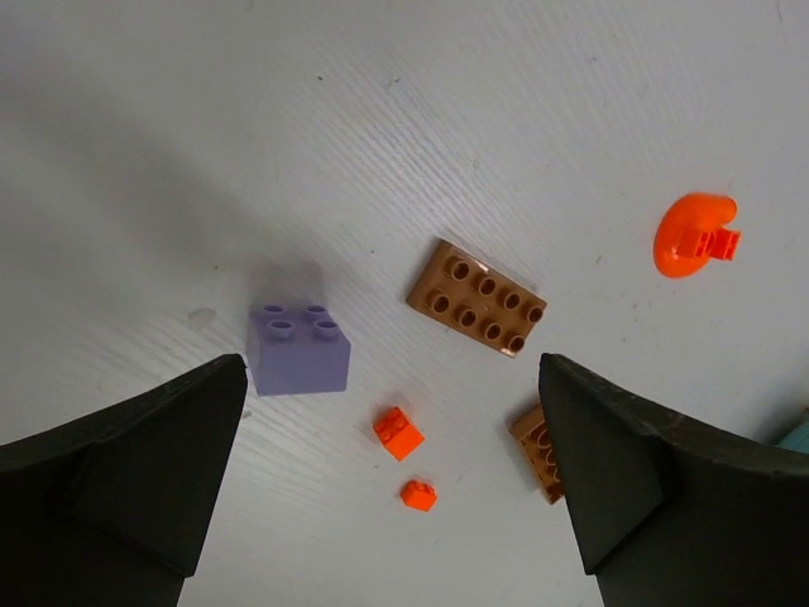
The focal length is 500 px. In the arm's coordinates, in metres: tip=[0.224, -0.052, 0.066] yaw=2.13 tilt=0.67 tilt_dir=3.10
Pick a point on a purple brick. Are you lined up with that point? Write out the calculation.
Purple brick: at (298, 350)
Where the gripper would land if lowered straight down: (334, 305)
Offset right in the image ≈ -0.021 m
Offset up in the image ≈ -0.003 m
Image right, in the arm's axes = (cos(yaw), sin(yaw)) = (cos(2.13), sin(2.13)) = (-0.531, 0.848)
Image up, in the arm's axes = (-sin(yaw), cos(yaw)) = (-0.848, -0.531)
Move = offset right · image right + offset up · image up = -0.021 · (-0.531, 0.848) + (-0.003) · (-0.848, -0.531) = (0.014, -0.016) m
Target = tip + move = (0.224, -0.052) + (0.014, -0.016) = (0.238, -0.068) m
Distance to move = √(0.014² + (-0.016)²) = 0.021 m
Lined up (within 0.02 m)? 0.021 ≥ 0.02, so no
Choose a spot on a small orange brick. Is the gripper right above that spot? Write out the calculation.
Small orange brick: at (400, 436)
Where the gripper would land if lowered straight down: (334, 305)
Offset right in the image ≈ 0.022 m
Offset up in the image ≈ -0.062 m
Image right, in the arm's axes = (cos(yaw), sin(yaw)) = (cos(2.13), sin(2.13)) = (-0.531, 0.848)
Image up, in the arm's axes = (-sin(yaw), cos(yaw)) = (-0.848, -0.531)
Move = offset right · image right + offset up · image up = 0.022 · (-0.531, 0.848) + (-0.062) · (-0.848, -0.531) = (0.041, 0.052) m
Target = tip + move = (0.224, -0.052) + (0.041, 0.052) = (0.265, 0.000) m
Distance to move = √(0.041² + 0.052²) = 0.066 m
Lined up (within 0.02 m)? 0.066 ≥ 0.02, so no
